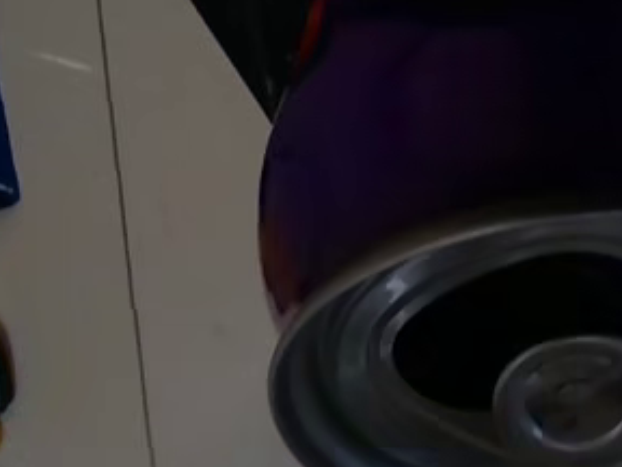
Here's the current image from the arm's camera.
- Can you estimate how far pixel [541, 385] is from the purple drink can at [569, 254]?
- approximately 0.012 m
- How long would a straight line from pixel [122, 338] to pixel [150, 314] be?
- approximately 0.034 m
- Report the depth value at the purple drink can at [569, 254].
- approximately 0.059 m
- Find the real distance, not the image one, between pixel [597, 394] and pixel [24, 55].
- approximately 0.665 m
- Check: pixel [122, 338] nearer than 0.4 m to camera? Write 1 for yes and 0 for no.
- 0
- Depth-wise, which is further back, pixel [91, 55] or pixel [541, 385]?
- pixel [91, 55]
- Work out how far pixel [24, 55] is from the camera's viewpoint.
- approximately 0.673 m
